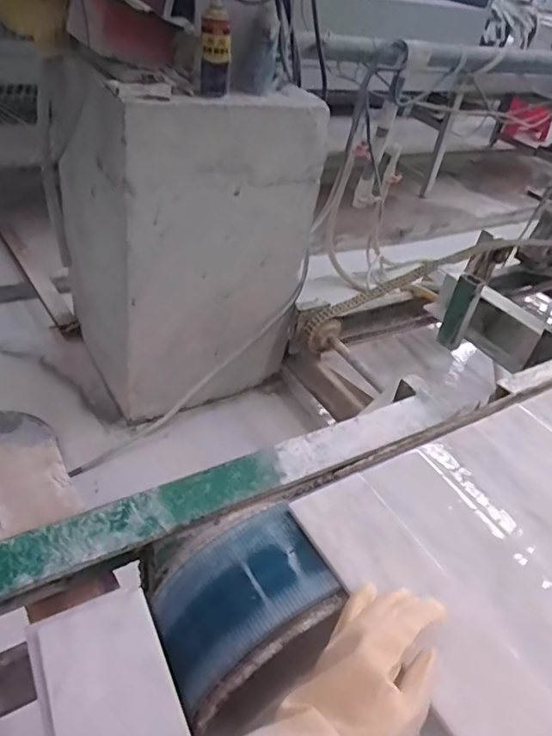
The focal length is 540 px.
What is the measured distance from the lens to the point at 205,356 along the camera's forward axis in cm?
159.6

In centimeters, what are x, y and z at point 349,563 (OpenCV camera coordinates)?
(7.4, 19.8, 54.6)

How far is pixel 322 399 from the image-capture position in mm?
1748

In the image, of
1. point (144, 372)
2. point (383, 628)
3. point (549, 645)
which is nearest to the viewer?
point (383, 628)

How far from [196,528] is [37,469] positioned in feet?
0.819

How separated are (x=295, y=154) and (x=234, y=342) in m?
0.563

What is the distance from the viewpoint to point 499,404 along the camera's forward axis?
2.596 ft

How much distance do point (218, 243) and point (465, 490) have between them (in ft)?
3.150

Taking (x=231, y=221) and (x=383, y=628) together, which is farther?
(x=231, y=221)

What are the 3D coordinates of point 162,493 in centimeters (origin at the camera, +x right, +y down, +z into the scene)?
(-13.1, 14.5, 62.4)

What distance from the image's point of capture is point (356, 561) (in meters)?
0.549

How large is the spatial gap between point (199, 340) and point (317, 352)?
14.47 inches

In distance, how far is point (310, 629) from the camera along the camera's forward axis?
0.532 m

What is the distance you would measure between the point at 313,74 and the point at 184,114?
540mm

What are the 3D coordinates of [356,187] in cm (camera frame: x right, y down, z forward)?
(33.1, -74.1, 222.4)

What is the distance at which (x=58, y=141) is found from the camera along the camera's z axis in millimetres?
1565

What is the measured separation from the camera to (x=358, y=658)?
1.367 ft

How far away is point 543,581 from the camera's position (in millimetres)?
545

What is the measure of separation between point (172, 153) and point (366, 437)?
777 millimetres

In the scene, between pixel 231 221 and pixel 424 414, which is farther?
pixel 231 221

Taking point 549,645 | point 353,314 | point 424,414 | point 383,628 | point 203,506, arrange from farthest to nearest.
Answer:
point 353,314 → point 424,414 → point 203,506 → point 549,645 → point 383,628

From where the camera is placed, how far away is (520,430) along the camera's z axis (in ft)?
2.431

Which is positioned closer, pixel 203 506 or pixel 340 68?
pixel 203 506
